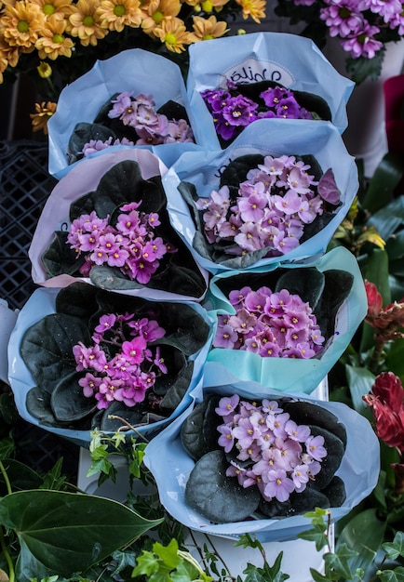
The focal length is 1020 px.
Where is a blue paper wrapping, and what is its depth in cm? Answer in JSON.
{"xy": [263, 529], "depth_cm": 108.0}
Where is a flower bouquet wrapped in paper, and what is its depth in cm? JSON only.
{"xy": [261, 462], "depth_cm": 109.6}
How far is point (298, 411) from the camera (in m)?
1.134
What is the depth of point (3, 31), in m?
1.338
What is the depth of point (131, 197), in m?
1.252
